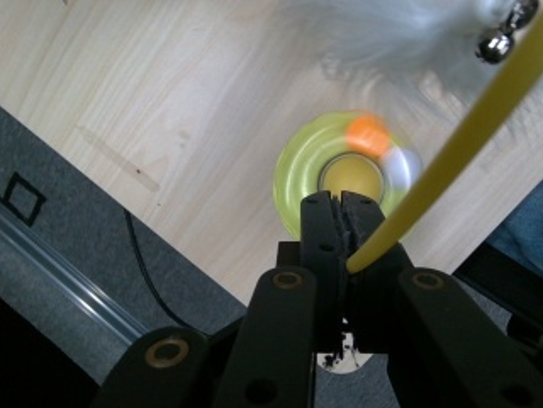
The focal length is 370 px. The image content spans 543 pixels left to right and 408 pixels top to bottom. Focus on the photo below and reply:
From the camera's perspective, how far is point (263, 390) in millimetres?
51

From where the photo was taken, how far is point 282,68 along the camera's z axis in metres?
0.28

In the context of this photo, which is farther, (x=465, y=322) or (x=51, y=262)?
(x=51, y=262)

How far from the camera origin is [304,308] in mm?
66

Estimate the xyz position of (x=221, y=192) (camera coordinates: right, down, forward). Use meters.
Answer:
(-0.040, -0.009, 0.309)

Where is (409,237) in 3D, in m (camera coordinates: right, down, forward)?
(0.109, 0.026, 0.281)

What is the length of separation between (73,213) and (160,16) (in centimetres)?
93.7

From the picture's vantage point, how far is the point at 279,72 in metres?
0.28

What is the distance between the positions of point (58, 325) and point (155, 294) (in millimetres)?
345

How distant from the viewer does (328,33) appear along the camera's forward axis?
26.8cm

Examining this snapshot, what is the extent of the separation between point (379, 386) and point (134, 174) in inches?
37.39

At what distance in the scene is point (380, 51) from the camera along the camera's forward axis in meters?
0.26

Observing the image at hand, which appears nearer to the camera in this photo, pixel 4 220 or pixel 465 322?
pixel 465 322

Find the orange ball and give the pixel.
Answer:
[369, 133]

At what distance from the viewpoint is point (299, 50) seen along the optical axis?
0.28 m

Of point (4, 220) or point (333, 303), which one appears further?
point (4, 220)

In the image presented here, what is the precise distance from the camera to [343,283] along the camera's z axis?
0.09m

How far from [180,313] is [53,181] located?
1.689ft
